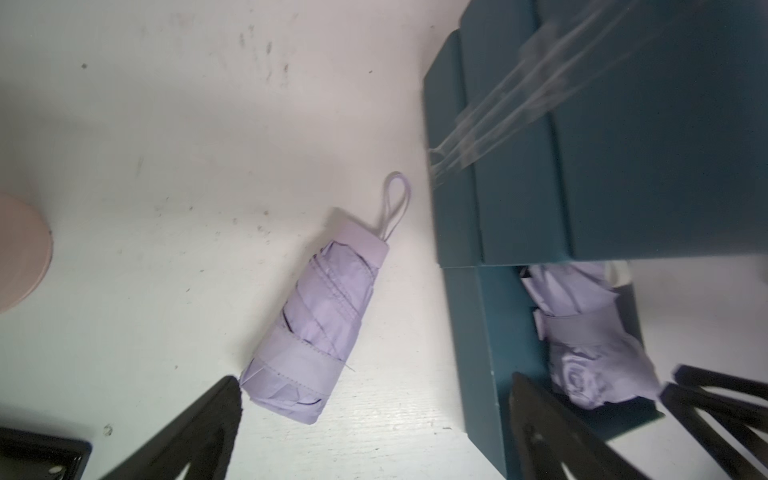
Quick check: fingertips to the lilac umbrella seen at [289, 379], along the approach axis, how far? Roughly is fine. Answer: 3 in.
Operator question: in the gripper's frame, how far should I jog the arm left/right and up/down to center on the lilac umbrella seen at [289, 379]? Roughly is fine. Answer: Left by 3 in / down by 4 in.
